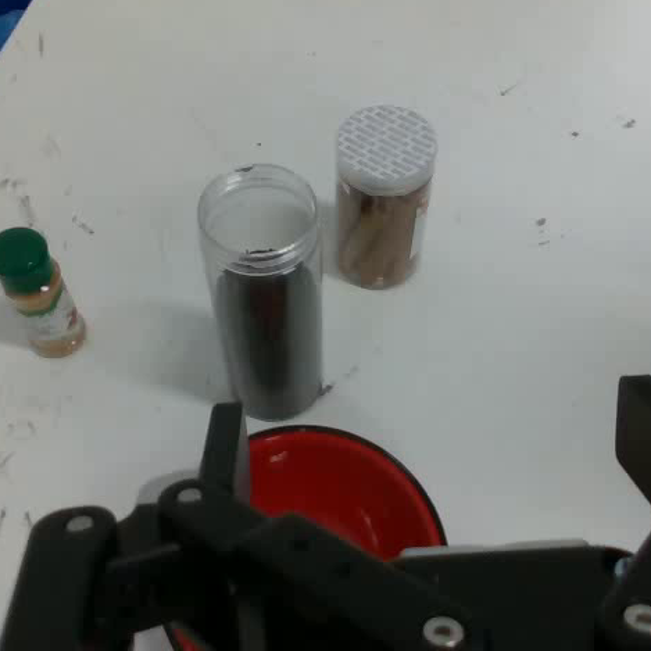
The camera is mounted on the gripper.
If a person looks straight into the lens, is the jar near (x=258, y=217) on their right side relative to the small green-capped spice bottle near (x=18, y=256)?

No

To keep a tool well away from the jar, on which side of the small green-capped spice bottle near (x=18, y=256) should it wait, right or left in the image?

Left

